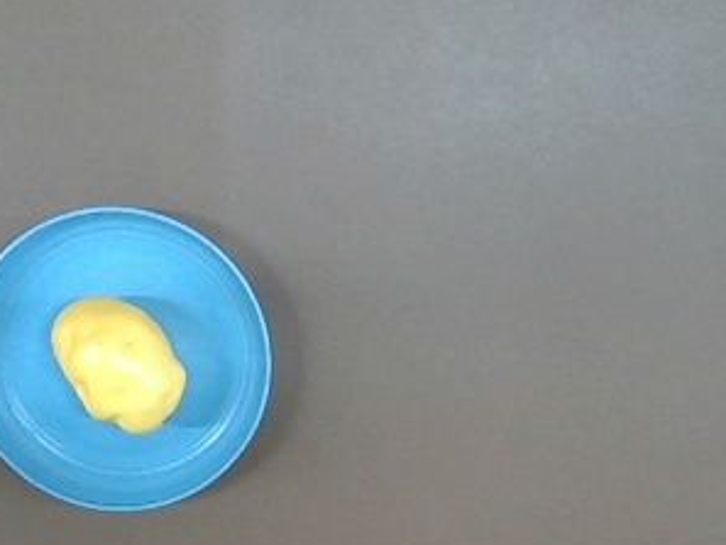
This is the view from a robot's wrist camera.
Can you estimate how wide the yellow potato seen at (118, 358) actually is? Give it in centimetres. About 6.3 centimetres across.
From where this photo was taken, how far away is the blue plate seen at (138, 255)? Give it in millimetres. Close to 607 millimetres.
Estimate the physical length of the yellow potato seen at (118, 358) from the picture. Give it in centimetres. About 9.4 centimetres.
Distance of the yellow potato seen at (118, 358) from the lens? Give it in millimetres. I'd say 570 millimetres.
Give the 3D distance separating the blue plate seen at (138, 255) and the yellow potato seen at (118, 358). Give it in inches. Around 2.9 inches.
